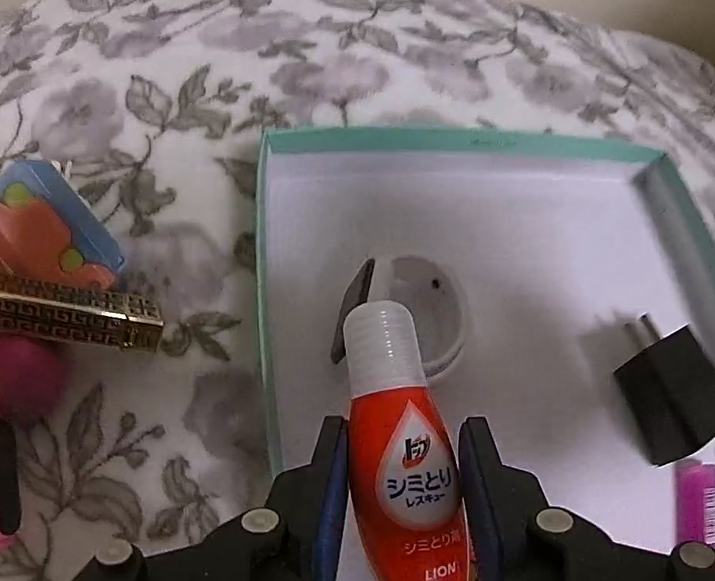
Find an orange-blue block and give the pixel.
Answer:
(43, 226)

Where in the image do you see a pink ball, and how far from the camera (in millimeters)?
(19,382), 146 millimeters

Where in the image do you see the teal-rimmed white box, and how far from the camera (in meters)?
(450, 140), 0.226 meters

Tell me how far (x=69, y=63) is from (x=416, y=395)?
332 millimetres

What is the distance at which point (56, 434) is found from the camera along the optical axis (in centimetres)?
16.5

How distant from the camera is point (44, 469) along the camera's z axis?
0.16 m

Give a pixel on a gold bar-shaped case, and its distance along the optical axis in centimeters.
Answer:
(66, 312), 15.6 centimeters

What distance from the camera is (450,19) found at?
32.6 cm

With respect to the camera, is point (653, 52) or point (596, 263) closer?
point (596, 263)

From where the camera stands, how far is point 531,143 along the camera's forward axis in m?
0.23

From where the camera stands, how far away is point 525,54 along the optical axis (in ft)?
1.04

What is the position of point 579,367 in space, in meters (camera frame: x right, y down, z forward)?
(0.099, 0.034, 0.198)

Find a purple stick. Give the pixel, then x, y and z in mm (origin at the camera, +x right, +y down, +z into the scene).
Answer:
[692, 500], at (150, 95, 163)

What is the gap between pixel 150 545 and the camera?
151 mm

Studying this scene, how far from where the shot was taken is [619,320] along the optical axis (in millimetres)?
212

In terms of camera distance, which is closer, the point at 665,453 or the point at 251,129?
the point at 665,453

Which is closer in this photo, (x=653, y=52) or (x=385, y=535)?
(x=385, y=535)

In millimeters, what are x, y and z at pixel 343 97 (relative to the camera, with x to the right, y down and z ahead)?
(-10, -113, 267)

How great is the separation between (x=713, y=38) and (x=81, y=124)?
613 mm

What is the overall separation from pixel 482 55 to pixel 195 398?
28.8cm

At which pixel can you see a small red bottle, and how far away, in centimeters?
[407, 492], 10.2 centimeters

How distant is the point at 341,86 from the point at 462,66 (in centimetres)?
8.9

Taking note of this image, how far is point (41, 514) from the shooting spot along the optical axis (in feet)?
0.49
